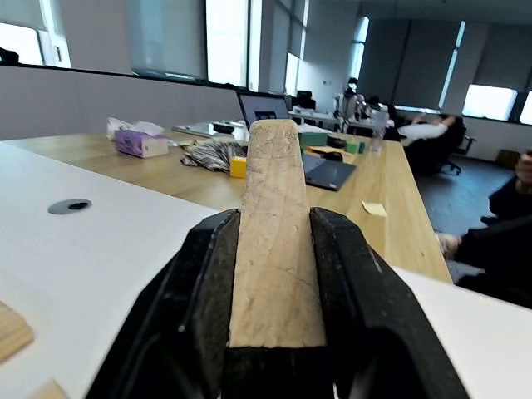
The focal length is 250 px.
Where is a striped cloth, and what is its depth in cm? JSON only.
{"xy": [213, 155], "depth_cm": 79.4}
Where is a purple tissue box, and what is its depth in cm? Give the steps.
Pixel: (141, 145)
Opposite edges: (139, 156), (143, 133)
Apparent size = sqrt((143 - 139)**2 + (156 - 133)**2) = 23 px
True size ~ 6.8 cm
Depth = focal length * true size / apparent size = 250 * 6.8 / 23 = 73.9 cm
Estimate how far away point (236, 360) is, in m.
0.067
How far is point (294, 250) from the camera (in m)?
0.089
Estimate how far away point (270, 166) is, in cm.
12.6
